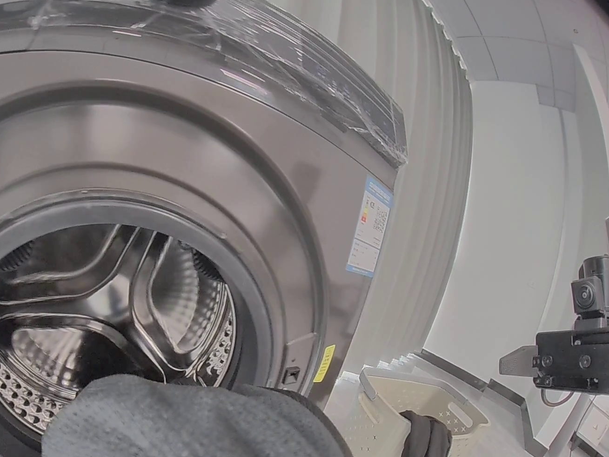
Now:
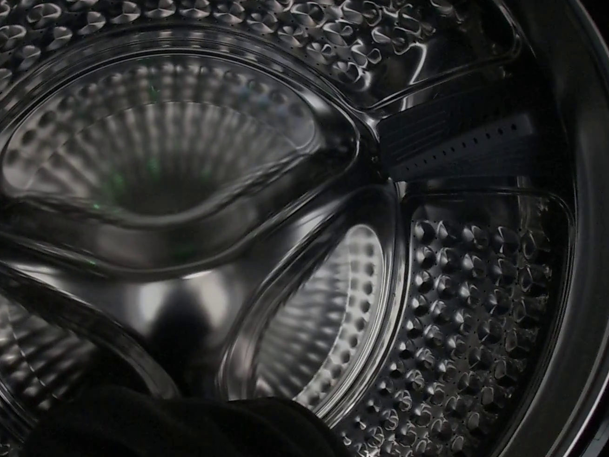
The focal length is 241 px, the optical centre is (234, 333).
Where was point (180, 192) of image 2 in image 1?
[88, 250]
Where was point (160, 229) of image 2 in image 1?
[87, 269]
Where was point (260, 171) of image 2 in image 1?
[116, 224]
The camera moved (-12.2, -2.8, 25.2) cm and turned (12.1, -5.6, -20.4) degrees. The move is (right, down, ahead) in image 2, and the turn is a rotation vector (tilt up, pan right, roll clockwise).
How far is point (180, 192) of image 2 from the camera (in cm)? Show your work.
In image 1: (88, 250)
Lens distortion: too large to triangulate
Depth ~ 16.2 cm
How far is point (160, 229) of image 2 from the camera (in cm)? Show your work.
In image 1: (87, 269)
Lens distortion: too large to triangulate
Depth ~ 16.3 cm
